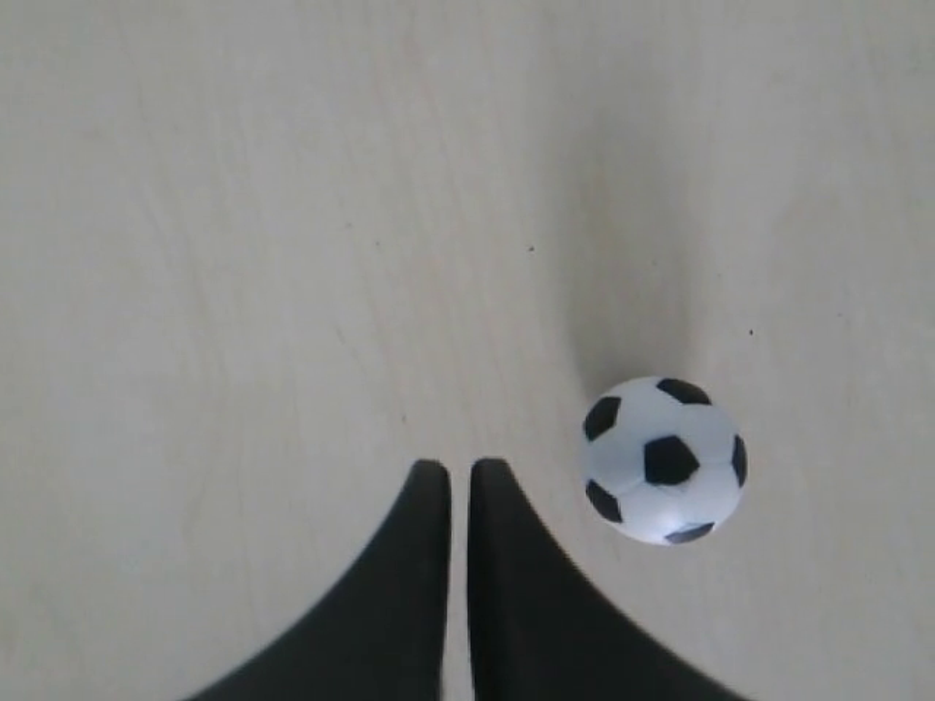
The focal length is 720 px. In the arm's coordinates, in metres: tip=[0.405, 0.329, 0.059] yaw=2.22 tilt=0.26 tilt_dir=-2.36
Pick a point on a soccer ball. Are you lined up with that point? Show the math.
Soccer ball: pixel (663, 451)
Where the gripper would land: (466, 430)
Error right in the image: about 0.038 m
Error up in the image: about 0.006 m (as if seen from straight overhead; perspective puts the point's pixel below the landing spot)
Image right, in the arm's axes = (cos(yaw), sin(yaw)) = (cos(2.22), sin(2.22)) = (-0.605, 0.797)
Image up, in the arm's axes = (-sin(yaw), cos(yaw)) = (-0.797, -0.605)
Move = error right * image right + error up * image up = 0.038 * (-0.605, 0.797) + 0.006 * (-0.797, -0.605) = (-0.028, 0.027) m
New position = tip + move = (0.405, 0.329) + (-0.028, 0.027) = (0.377, 0.356) m
Distance to move = sqrt((-0.028)^2 + 0.027^2) = 0.039 m
Lined up (within 0.02 m)? 0.039 >= 0.02, so no
